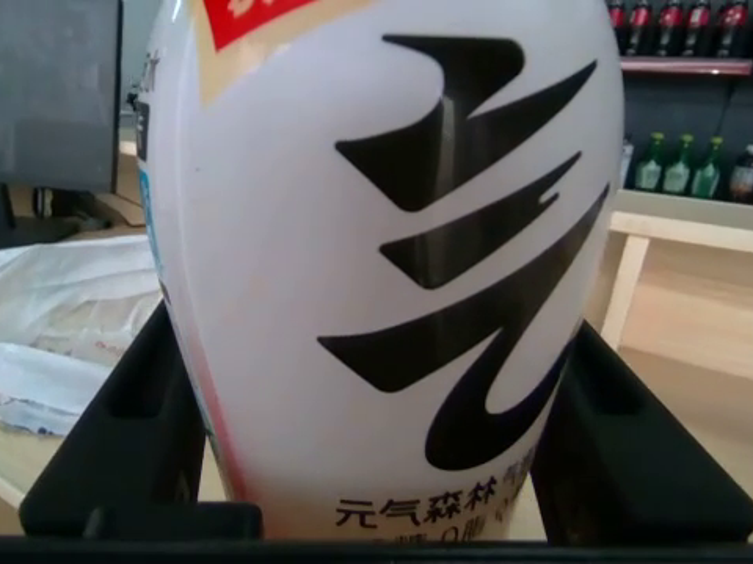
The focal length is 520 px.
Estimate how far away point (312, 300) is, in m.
0.061
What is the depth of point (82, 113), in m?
0.775
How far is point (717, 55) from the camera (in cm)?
151.6
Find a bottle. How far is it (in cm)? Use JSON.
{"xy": [385, 268], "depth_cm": 5.9}
